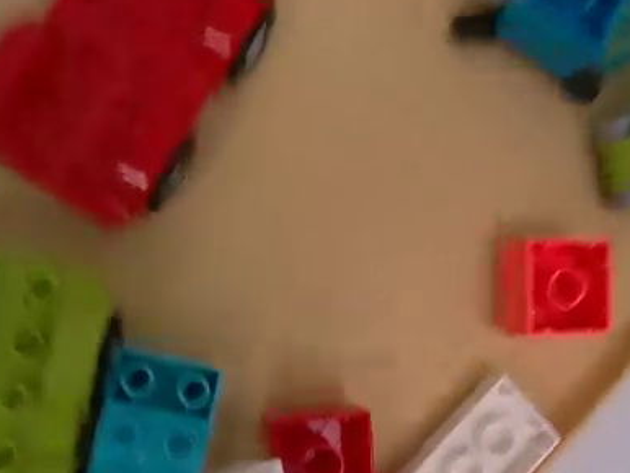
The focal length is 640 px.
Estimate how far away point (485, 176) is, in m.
0.232
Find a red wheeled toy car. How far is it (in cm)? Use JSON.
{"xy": [121, 57], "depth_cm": 18.3}
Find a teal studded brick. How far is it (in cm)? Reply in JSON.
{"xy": [144, 454], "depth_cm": 18.9}
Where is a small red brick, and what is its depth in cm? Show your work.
Position in the image: (555, 286)
Edge pixels: (495, 286), (612, 286)
Size in pixels = 612 - 495 = 117 px
Real size ≈ 3.9 cm
Distance = focal length · real size / size in pixels = 640 · 3.9 / 117 = 21.3 cm
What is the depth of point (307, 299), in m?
0.219
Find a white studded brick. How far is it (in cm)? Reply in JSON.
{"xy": [470, 472], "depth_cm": 21.8}
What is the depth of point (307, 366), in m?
0.219
